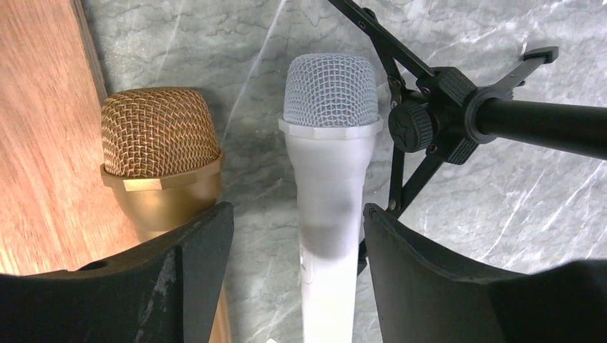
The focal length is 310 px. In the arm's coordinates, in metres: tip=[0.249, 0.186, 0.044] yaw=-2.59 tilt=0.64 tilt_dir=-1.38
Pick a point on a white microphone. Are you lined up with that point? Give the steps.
White microphone: pixel (329, 124)
Spot straight below the gripper: (297, 209)
Error right in the image ≈ 0.011 m
Error up in the image ≈ 0.043 m
Image right, in the arm's axes = (cos(yaw), sin(yaw)) = (cos(-2.59), sin(-2.59)) = (-0.852, -0.524)
Image up, in the arm's axes = (-sin(yaw), cos(yaw)) = (0.524, -0.852)
Move = error right × image right + error up × image up = 0.011 × (-0.852, -0.524) + 0.043 × (0.524, -0.852) = (0.013, -0.042) m
Target = tip + move = (0.249, 0.186) + (0.013, -0.042) = (0.262, 0.144) m
Distance to move = √(0.013² + (-0.042)²) = 0.044 m
Lined up (within 0.02 m)? 0.044 ≥ 0.02, so no
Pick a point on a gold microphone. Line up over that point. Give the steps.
Gold microphone: pixel (163, 155)
Spot straight below the gripper: (297, 209)
Error right in the image ≈ -0.054 m
Error up in the image ≈ 0.033 m
Image right, in the arm's axes = (cos(yaw), sin(yaw)) = (cos(-2.59), sin(-2.59)) = (-0.852, -0.524)
Image up, in the arm's axes = (-sin(yaw), cos(yaw)) = (0.524, -0.852)
Move = error right × image right + error up × image up = -0.054 × (-0.852, -0.524) + 0.033 × (0.524, -0.852) = (0.063, 0.000) m
Target = tip + move = (0.249, 0.186) + (0.063, 0.000) = (0.312, 0.186) m
Distance to move = √(0.063² + 0.000²) = 0.063 m
Lined up to begin with (within 0.02 m)? 0.063 ≥ 0.02, so no
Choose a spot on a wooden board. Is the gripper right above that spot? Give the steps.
Wooden board: pixel (66, 228)
Spot straight below the gripper: (297, 209)
Error right in the image ≈ -0.106 m
Error up in the image ≈ -0.006 m
Image right, in the arm's axes = (cos(yaw), sin(yaw)) = (cos(-2.59), sin(-2.59)) = (-0.852, -0.524)
Image up, in the arm's axes = (-sin(yaw), cos(yaw)) = (0.524, -0.852)
Move = error right × image right + error up × image up = -0.106 × (-0.852, -0.524) + (-0.006) × (0.524, -0.852) = (0.087, 0.061) m
Target = tip + move = (0.249, 0.186) + (0.087, 0.061) = (0.336, 0.247) m
Distance to move = √(0.087² + 0.061²) = 0.106 m
Lined up (within 0.02 m)? 0.106 ≥ 0.02, so no
